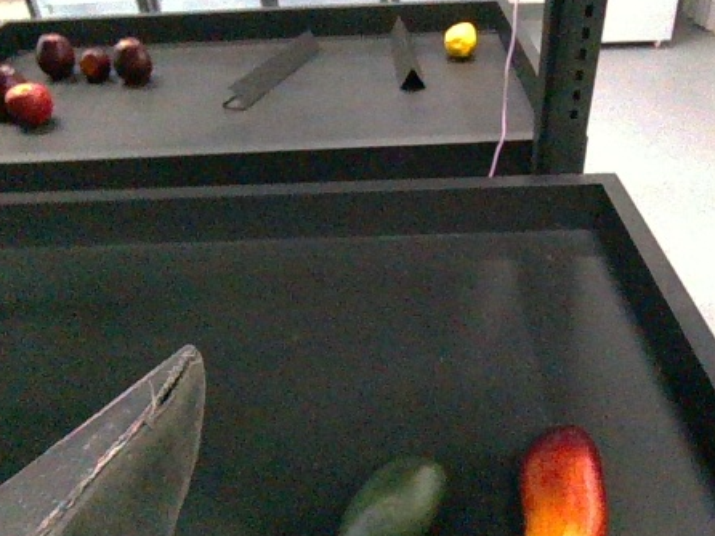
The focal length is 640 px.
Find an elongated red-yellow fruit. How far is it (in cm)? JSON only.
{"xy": [561, 471], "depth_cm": 48.0}
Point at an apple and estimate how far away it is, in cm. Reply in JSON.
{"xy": [55, 55], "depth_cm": 133.6}
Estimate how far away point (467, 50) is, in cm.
136.0
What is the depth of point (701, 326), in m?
0.594
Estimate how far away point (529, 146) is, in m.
0.882
